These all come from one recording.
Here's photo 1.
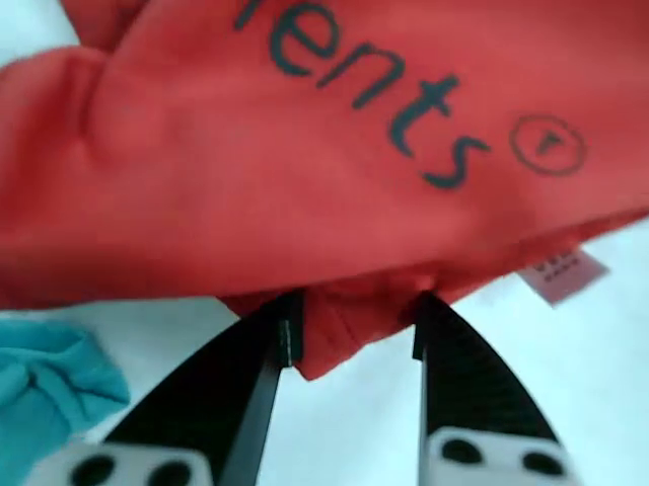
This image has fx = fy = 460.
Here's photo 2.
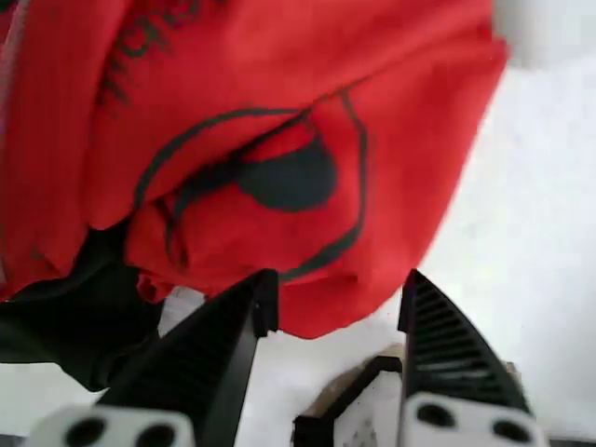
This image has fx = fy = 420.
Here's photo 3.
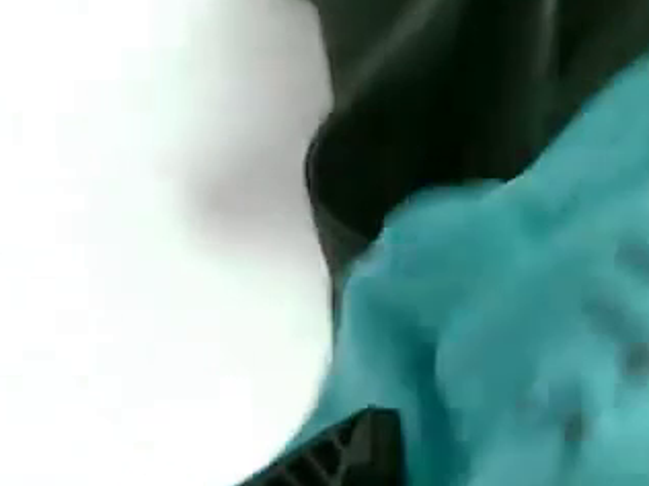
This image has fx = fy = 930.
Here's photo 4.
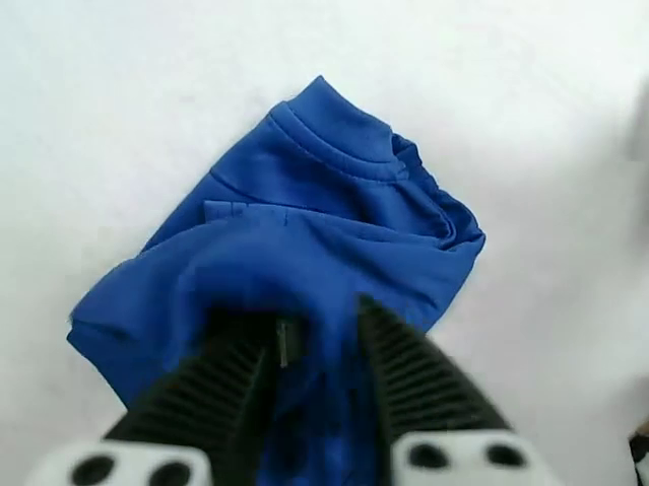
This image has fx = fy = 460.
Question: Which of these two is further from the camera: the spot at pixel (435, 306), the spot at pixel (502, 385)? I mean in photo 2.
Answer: Farther: the spot at pixel (435, 306)

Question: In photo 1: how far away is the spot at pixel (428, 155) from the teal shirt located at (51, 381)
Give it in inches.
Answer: My estimate is 4.4 in.

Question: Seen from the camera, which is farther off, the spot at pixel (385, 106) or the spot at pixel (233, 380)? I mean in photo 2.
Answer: The spot at pixel (385, 106) is farther.

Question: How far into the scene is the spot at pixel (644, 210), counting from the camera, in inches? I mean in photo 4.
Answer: The spot at pixel (644, 210) sits about 7.7 in away.

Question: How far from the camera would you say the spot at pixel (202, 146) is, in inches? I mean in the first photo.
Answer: Roughly 4.4 in from the viewpoint.

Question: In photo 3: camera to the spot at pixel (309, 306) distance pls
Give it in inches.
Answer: Roughly 8.2 in.

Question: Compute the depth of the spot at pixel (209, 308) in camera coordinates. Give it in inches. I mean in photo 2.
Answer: 4.4 in or so.

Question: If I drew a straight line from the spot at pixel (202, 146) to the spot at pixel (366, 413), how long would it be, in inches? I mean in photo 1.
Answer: ~3.7 in

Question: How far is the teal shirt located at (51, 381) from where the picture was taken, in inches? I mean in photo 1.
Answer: Estimated at 4.6 in.

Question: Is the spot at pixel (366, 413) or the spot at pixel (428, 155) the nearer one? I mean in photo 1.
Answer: I'd say the spot at pixel (428, 155).

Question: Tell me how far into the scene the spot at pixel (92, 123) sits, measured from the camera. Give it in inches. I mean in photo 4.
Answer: Somewhere near 7.6 in.

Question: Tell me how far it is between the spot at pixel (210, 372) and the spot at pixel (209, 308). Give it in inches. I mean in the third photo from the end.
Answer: The distance is about 0.9 in.

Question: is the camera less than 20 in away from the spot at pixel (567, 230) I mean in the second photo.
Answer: yes

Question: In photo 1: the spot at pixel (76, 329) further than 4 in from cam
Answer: yes

